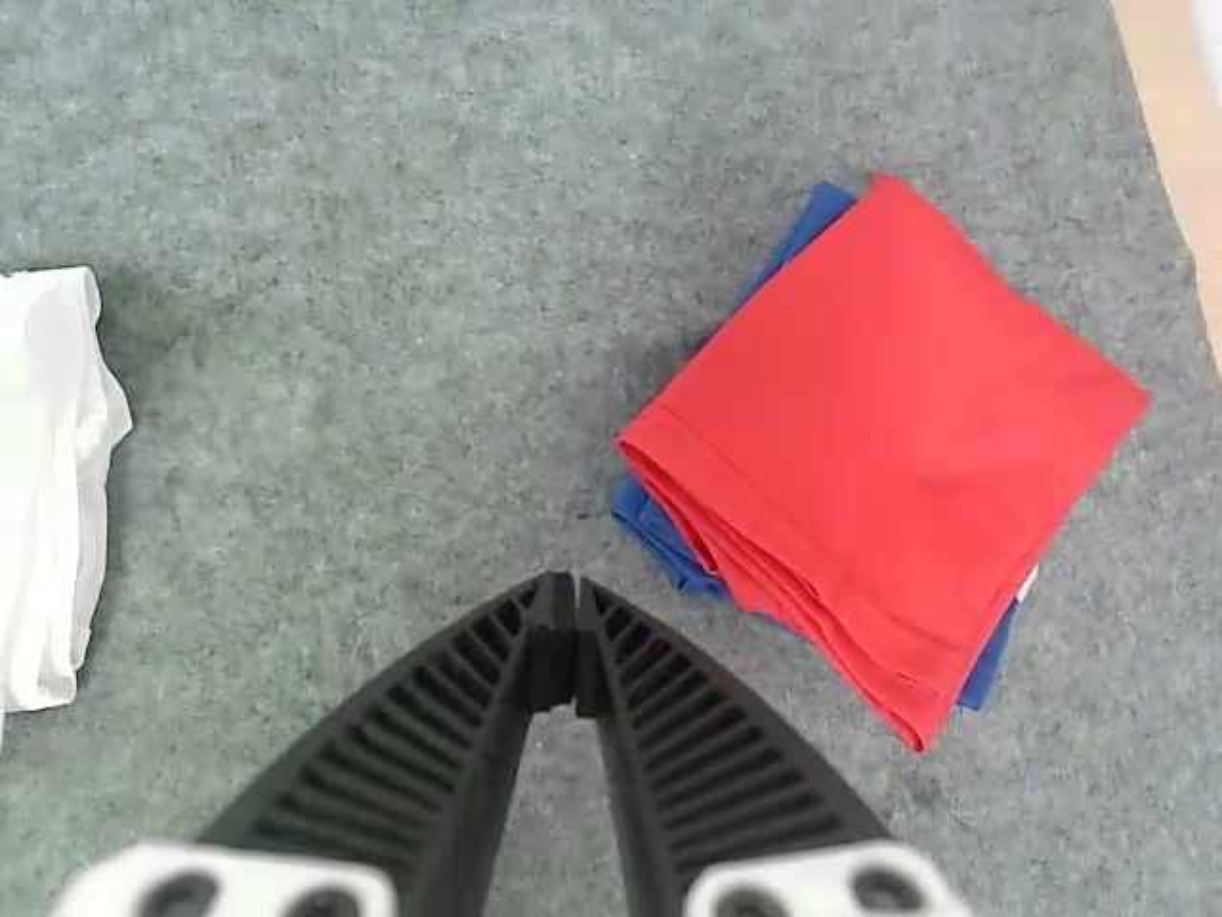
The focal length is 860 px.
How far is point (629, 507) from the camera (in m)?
0.32
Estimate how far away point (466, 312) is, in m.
0.33
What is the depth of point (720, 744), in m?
0.10
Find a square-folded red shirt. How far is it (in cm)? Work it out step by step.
Location: (881, 444)
Endpoints: (735, 318), (1028, 573)
Apparent size = √((1028 - 735)² + (573 - 318)²) = 388 px
Real size ≈ 14.3 cm
Distance from the camera = focal length · real size / apparent size = 860 · 14.3 / 388 = 31.7 cm
